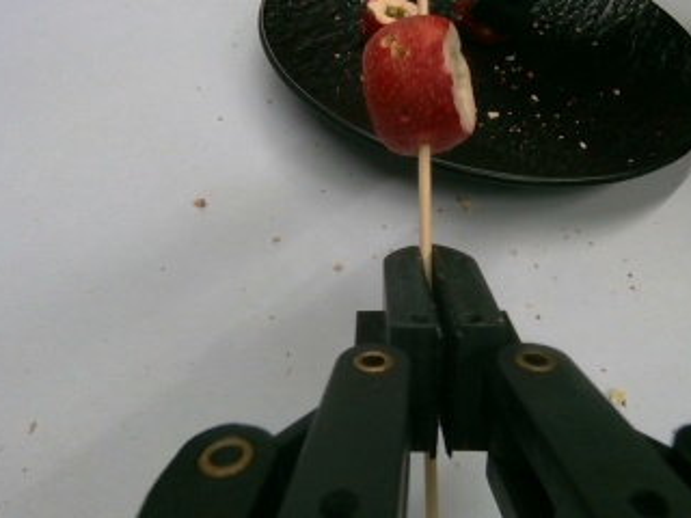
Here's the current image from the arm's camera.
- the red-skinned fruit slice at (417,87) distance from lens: 8.4 centimetres
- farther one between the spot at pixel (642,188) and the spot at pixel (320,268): the spot at pixel (642,188)
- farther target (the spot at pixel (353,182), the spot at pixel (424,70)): the spot at pixel (353,182)
